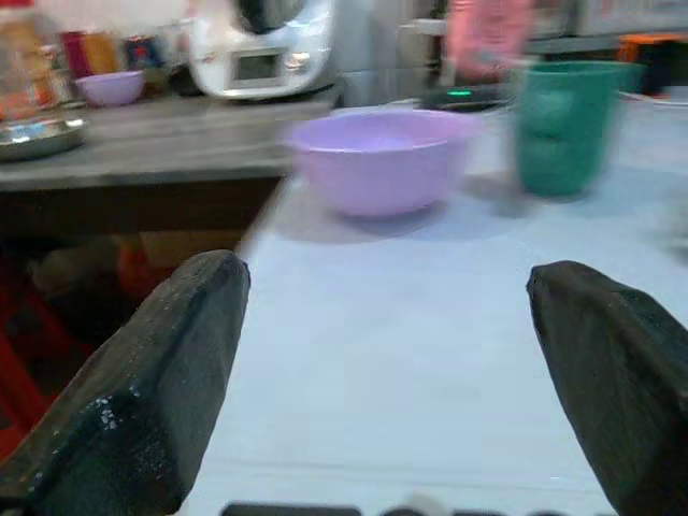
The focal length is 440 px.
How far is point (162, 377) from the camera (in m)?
0.06
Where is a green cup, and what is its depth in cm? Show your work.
Position in the image: (567, 123)
Endpoints: (515, 114), (607, 136)
Span in the image = √((607 − 515)² + (136 − 114)²) = 95 px
Actual span ≈ 6.5 cm
Distance = focal length × actual span / span in the image = 440 × 6.5 / 95 = 30.1 cm
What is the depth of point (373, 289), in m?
0.25
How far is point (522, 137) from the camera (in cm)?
33.3
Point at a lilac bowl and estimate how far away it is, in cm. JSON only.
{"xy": [378, 162], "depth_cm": 27.7}
